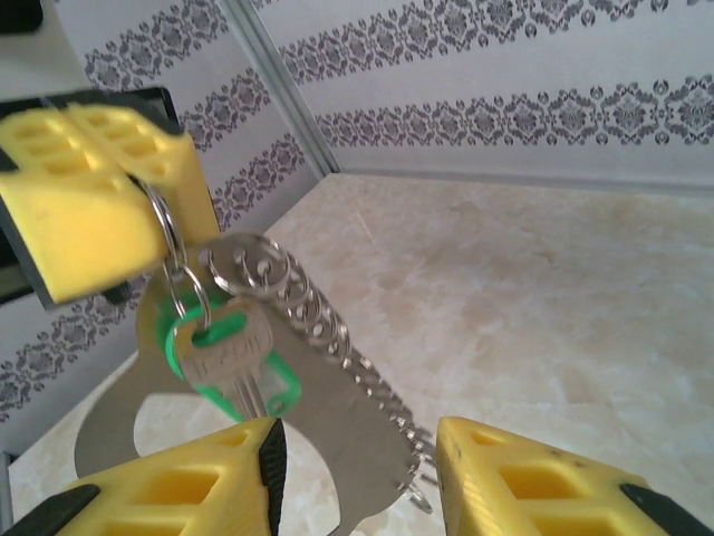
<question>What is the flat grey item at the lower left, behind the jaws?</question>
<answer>A metal plate with hooks</answer>
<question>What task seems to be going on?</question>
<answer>A key seems to be being hung on or taken off a hooked metal rack.</answer>
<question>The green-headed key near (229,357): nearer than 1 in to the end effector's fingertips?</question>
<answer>nope</answer>
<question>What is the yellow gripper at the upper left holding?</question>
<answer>It is holding a metal ring with a key hanging from it.</answer>
